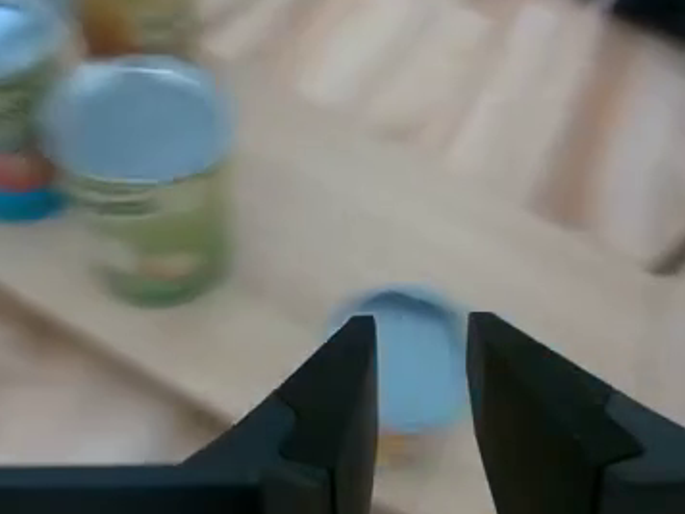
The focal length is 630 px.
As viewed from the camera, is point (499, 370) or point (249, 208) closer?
point (499, 370)

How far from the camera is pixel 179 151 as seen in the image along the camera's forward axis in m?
0.238

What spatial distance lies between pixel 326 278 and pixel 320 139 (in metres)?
0.097

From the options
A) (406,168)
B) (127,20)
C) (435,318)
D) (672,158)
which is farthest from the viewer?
(672,158)

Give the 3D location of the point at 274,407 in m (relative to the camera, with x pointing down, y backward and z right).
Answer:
(0.017, -0.072, -0.008)

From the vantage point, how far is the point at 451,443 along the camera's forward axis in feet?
0.966

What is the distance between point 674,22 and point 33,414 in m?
0.622

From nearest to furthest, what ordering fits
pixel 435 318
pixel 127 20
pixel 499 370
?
pixel 499 370 → pixel 435 318 → pixel 127 20

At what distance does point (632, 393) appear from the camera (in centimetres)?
32.4

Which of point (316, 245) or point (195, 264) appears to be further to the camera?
point (316, 245)

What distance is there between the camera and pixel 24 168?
28.8 cm

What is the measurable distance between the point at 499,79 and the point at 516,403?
1.551 ft

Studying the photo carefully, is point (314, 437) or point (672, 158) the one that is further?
point (672, 158)

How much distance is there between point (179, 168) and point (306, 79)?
0.847ft

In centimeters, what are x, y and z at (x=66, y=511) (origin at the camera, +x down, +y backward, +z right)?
(1.5, -3.7, -1.6)

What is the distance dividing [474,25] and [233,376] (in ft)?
1.304

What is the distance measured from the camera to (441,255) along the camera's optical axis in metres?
0.351

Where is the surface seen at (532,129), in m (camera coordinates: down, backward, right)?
(-0.100, -0.483, 0.150)

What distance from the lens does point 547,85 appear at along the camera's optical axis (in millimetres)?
516

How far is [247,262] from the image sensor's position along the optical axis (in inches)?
12.91

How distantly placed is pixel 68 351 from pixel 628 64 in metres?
0.512

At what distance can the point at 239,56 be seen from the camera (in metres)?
0.471

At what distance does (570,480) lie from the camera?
0.065 meters
